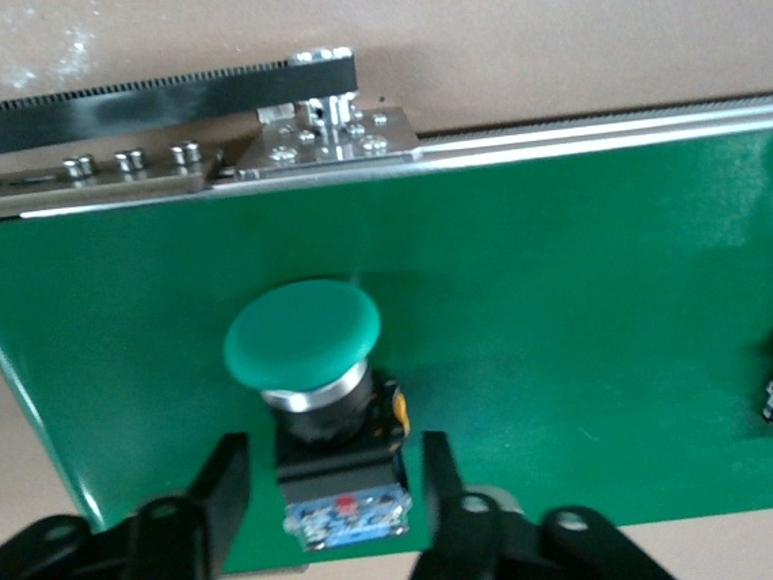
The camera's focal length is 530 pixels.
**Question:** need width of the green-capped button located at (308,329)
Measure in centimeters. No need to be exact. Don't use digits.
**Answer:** Four centimetres

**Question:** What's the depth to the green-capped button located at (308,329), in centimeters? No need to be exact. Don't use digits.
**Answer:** Thirteen centimetres

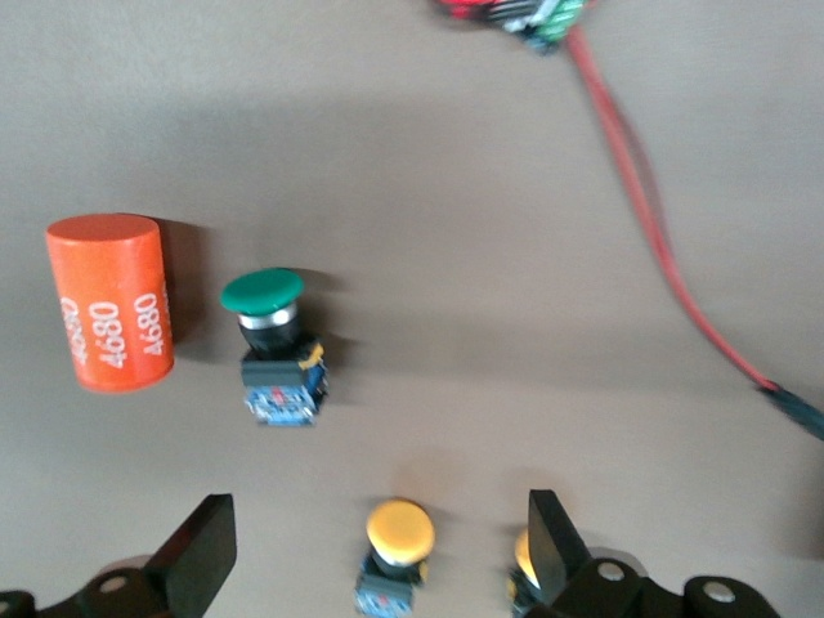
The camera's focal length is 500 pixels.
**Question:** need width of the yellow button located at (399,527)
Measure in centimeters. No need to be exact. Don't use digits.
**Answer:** Four centimetres

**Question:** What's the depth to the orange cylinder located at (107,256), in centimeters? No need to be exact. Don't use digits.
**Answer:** Twenty-two centimetres

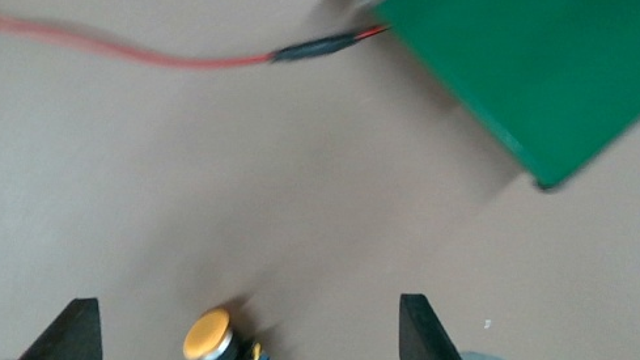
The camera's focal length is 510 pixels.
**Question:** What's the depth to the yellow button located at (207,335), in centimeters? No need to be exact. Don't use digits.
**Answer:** Thirty-seven centimetres

